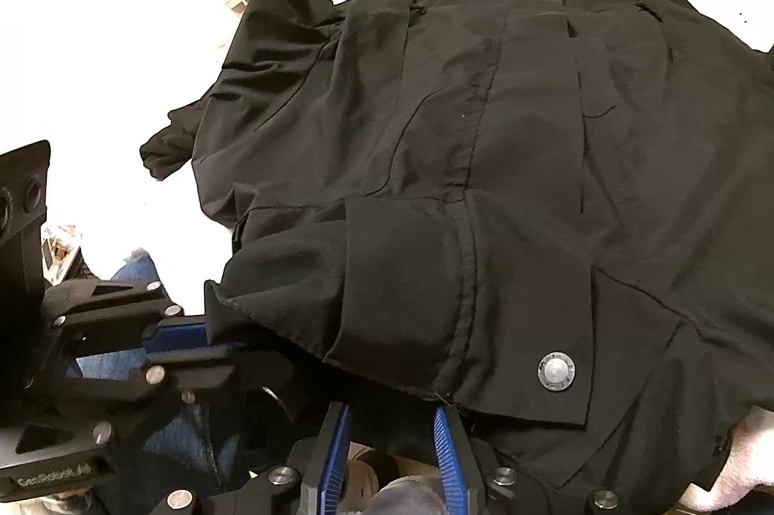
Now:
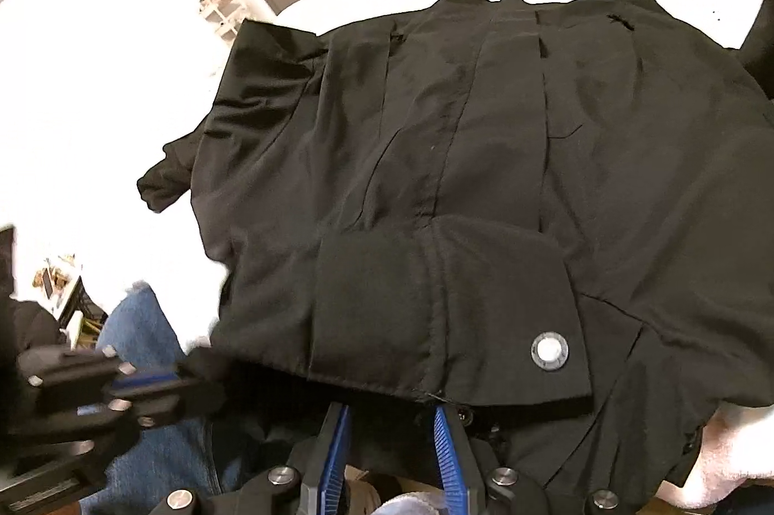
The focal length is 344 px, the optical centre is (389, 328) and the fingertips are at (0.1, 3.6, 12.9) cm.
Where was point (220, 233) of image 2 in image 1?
[221, 189]
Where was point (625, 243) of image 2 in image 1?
[662, 231]
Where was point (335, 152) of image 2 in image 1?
[349, 116]
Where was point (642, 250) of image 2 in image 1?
[679, 241]
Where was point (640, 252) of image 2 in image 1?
[676, 243]
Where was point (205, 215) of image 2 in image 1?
[206, 173]
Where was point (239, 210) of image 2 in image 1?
[244, 168]
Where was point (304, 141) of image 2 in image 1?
[316, 105]
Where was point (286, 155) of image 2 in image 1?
[297, 118]
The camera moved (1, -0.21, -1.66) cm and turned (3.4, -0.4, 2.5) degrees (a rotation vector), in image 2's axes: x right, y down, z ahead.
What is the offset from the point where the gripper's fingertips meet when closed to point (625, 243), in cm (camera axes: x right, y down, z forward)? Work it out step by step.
In image 1: (662, 231)
Lens distortion: too large to triangulate
Depth: about 14.6 cm
Right of the camera: about 12.4 cm
Down from the camera: about -4.5 cm
Offset = (right, down, depth) - fingertips = (12.4, -4.5, 14.6) - (0.1, 3.6, 12.9) = (12.3, -8.1, 1.7) cm
Between the fingers? no
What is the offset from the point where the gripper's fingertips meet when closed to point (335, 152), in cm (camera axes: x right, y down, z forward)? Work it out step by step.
In image 1: (349, 116)
Lens distortion: too large to triangulate
Depth: about 25.3 cm
Right of the camera: about -4.5 cm
Down from the camera: about -14.5 cm
Offset = (right, down, depth) - fingertips = (-4.5, -14.5, 25.3) - (0.1, 3.6, 12.9) = (-4.6, -18.1, 12.4) cm
Between the fingers? no
